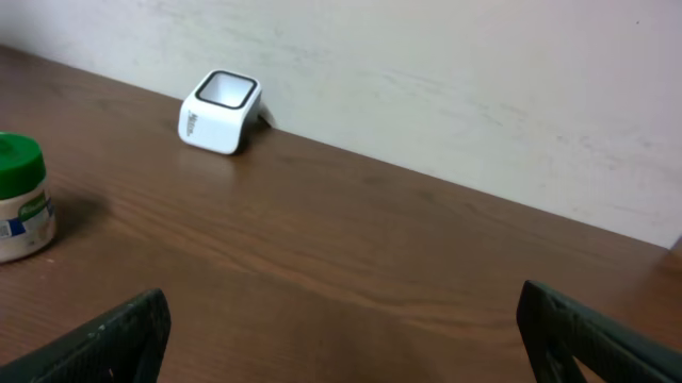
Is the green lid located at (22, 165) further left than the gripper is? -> Yes
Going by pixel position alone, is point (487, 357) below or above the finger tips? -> Below
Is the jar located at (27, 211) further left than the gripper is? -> Yes
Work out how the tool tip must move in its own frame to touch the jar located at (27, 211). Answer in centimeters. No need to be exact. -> Left 23 centimeters, then down 5 centimeters, then forward 15 centimeters
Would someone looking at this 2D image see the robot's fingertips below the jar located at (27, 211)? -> Yes
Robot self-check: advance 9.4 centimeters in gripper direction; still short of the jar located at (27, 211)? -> Yes
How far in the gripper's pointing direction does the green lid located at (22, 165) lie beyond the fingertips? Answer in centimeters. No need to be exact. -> Around 16 centimeters
